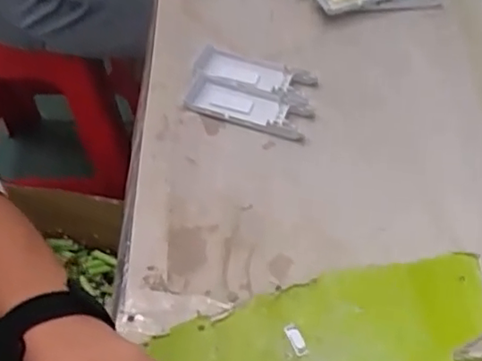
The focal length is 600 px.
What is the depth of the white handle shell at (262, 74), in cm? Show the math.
Opposite edges: (200, 54), (317, 87)
Actual size ≈ 10.6 cm
Size in pixels = √((317 − 200)² + (87 − 54)²) = 122 px
Depth = focal length × actual size ÷ size in pixels = 600 × 10.6 ÷ 122 = 52.1 cm
